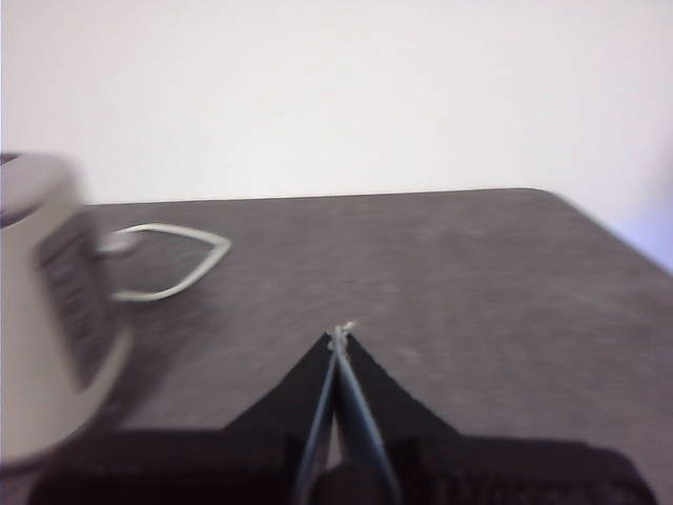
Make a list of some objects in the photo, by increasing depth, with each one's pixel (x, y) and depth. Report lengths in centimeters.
1. beige electric appliance: [65, 342], 29.9 cm
2. white power cord: [221, 245], 61.7 cm

